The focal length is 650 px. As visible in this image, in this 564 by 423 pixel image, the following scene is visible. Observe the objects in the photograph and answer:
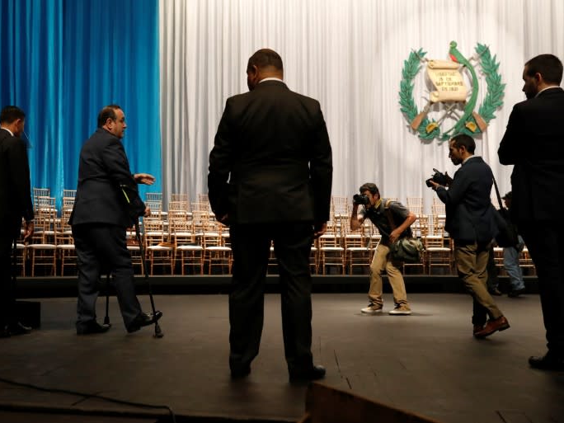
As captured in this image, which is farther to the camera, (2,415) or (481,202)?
(481,202)

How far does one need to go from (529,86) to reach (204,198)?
29.5ft

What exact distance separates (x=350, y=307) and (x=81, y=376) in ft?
11.9

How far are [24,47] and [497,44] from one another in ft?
29.2

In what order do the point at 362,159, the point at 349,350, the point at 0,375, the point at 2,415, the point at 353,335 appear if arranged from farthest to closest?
the point at 362,159, the point at 353,335, the point at 349,350, the point at 0,375, the point at 2,415

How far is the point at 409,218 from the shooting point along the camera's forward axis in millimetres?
5282

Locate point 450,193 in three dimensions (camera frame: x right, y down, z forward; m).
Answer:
(1.08, -0.12, 4.17)

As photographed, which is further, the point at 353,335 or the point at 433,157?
the point at 433,157

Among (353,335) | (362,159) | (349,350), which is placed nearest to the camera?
(349,350)

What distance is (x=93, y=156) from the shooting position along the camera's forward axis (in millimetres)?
4186

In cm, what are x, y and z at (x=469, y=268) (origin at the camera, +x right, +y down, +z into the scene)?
(121, 37, 420)

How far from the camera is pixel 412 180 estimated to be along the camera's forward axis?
12475 mm

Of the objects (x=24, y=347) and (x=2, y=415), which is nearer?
(x=2, y=415)

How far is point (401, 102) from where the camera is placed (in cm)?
1247

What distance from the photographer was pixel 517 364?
317cm

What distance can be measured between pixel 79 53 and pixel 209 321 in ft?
28.8

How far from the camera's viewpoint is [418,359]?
330 cm

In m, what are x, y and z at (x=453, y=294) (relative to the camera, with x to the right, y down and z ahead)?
(2.00, 0.97, 7.64)

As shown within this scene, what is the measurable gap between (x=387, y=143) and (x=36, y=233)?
660 centimetres

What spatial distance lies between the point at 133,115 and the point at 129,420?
10.6 meters

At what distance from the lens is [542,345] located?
3.84 metres

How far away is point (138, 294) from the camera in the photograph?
7.55 m

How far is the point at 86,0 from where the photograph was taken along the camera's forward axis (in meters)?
12.3
